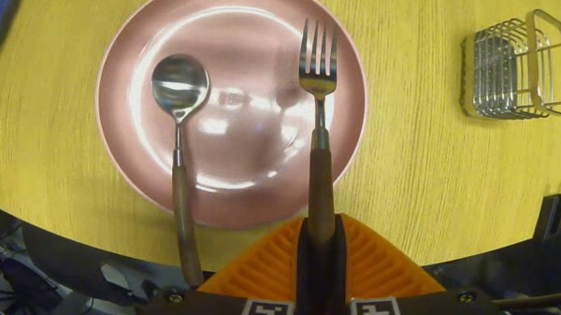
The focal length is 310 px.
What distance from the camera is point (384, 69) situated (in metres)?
0.262

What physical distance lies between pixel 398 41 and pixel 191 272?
29.9 cm

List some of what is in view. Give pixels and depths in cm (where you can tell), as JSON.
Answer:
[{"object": "pink plate", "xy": [141, 126], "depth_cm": 22.9}, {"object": "fork", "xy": [319, 126]}, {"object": "wire cutlery holder", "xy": [520, 65]}, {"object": "spoon", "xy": [179, 107], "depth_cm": 22.3}]

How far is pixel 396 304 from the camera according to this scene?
75 millimetres

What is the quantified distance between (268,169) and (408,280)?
0.170 meters

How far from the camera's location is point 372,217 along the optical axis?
0.277 metres

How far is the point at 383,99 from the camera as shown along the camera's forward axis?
26.5 centimetres

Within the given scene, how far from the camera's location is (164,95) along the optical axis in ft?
0.710

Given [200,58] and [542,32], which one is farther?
[542,32]

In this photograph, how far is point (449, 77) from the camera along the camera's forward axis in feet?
0.897

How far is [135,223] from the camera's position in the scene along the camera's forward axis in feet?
0.799

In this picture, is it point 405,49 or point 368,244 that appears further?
point 405,49

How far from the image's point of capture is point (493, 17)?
10.95 inches

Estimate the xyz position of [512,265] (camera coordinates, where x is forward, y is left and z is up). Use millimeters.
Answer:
(996, -971, -626)

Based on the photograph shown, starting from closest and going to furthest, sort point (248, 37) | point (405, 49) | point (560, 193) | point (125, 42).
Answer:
point (125, 42) → point (248, 37) → point (405, 49) → point (560, 193)

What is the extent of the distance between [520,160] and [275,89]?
0.322 meters

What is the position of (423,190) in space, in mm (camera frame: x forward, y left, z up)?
(283, -139, -42)
